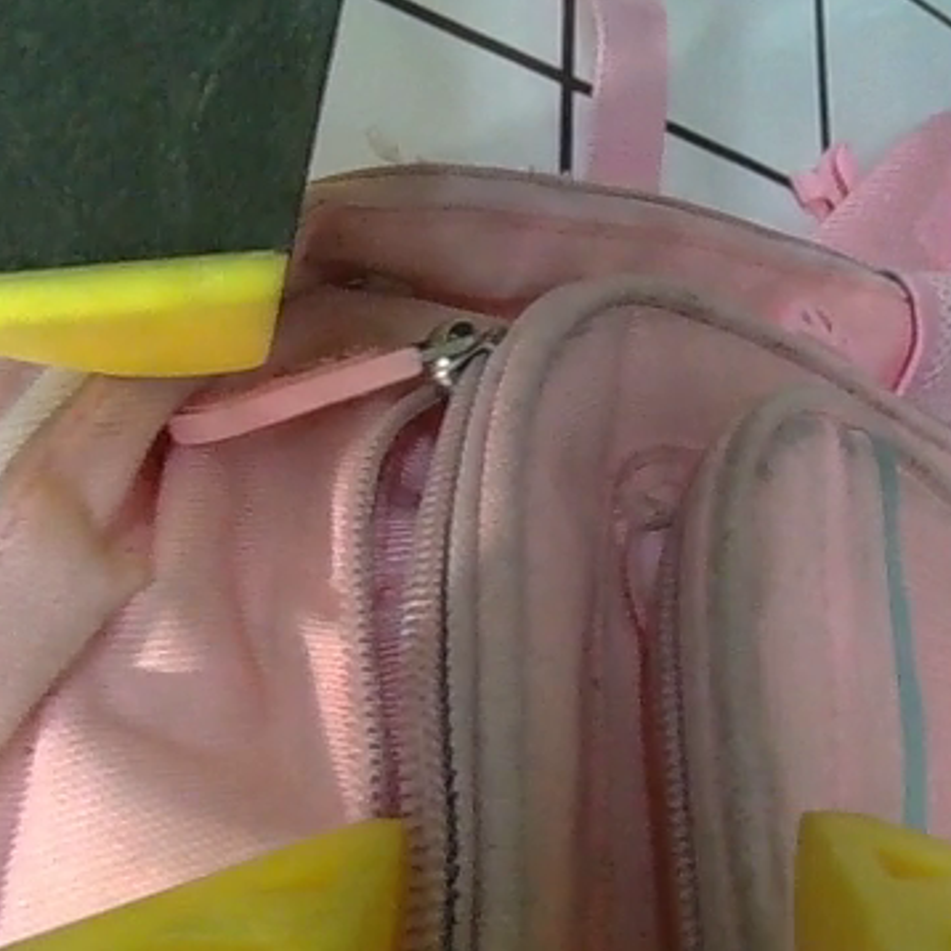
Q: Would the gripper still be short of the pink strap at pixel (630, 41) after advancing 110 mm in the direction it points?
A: Yep.
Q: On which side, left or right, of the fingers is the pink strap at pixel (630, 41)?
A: Right.
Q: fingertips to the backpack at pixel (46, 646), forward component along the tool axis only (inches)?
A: 1.5 in.
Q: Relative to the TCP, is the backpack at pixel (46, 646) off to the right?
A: Nope.
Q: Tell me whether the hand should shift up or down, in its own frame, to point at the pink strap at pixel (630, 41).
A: Up.
